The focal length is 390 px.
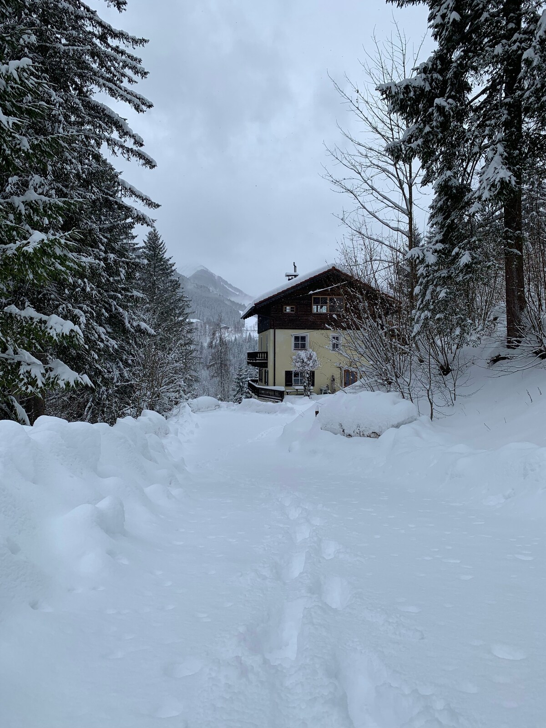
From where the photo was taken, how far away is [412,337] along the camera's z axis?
8516 mm

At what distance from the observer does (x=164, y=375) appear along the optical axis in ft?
58.3

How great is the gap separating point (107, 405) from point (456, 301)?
35.4 ft

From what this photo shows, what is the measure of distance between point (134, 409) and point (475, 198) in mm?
12542

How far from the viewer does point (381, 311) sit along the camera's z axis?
364 inches

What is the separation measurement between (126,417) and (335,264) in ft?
21.8

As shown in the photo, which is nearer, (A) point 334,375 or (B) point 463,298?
(B) point 463,298

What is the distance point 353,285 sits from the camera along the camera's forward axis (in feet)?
33.6

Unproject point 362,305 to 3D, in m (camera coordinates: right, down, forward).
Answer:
(2.17, -1.42, 9.47)

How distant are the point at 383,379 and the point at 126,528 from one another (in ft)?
23.8

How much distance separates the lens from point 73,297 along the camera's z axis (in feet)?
33.1

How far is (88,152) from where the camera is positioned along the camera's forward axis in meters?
10.6

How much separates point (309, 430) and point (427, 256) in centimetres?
478

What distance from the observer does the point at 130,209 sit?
40.6 ft

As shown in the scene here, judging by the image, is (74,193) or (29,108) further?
(74,193)

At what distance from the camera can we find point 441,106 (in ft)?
27.4

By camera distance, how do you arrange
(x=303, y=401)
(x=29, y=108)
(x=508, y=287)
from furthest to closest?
(x=303, y=401) → (x=508, y=287) → (x=29, y=108)

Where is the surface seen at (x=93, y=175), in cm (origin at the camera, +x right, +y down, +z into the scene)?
(-497, -522, 1090)

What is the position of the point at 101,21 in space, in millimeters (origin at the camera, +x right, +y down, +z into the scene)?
(-4649, -9268, 10633)

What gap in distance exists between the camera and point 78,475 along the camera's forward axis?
11.6ft

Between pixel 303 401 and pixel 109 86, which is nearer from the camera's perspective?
pixel 109 86

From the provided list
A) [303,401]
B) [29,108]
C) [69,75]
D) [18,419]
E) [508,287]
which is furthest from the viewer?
[303,401]

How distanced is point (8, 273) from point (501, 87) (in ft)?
33.6
